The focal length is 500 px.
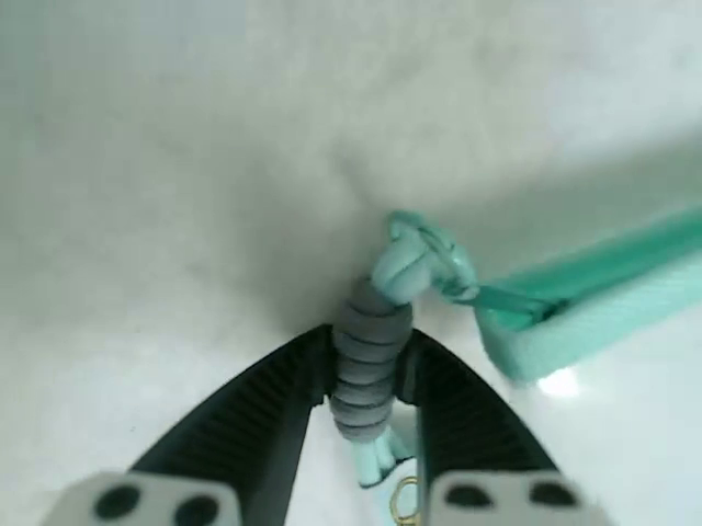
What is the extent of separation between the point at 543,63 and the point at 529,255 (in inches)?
1.97

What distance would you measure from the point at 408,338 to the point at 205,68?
0.078m

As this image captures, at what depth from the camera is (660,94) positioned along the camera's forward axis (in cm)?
12.8

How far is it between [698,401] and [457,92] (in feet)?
0.438

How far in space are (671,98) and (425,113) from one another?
0.214ft

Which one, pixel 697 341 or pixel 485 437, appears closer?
pixel 485 437

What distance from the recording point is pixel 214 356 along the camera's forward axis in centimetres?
13.8

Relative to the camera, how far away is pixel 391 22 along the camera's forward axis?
0.113 meters

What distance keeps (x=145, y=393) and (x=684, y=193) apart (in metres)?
0.160

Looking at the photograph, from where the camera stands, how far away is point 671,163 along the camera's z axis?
0.135 metres

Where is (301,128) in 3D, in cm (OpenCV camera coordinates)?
(-1.0, -3.0, 11.9)

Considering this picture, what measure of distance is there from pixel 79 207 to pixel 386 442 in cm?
10.2

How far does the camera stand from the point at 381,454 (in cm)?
14.5

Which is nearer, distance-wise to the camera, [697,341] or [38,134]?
[38,134]

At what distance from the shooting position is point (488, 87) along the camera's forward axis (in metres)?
0.121

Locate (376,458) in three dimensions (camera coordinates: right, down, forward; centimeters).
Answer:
(0.9, 5.9, 14.5)

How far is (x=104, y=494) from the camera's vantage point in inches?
2.89

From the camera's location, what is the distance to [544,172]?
5.16 inches

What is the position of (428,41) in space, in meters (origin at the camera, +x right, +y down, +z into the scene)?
(0.019, -0.050, 0.116)

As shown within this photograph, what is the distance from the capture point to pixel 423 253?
0.375 feet

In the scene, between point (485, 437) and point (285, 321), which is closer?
point (485, 437)
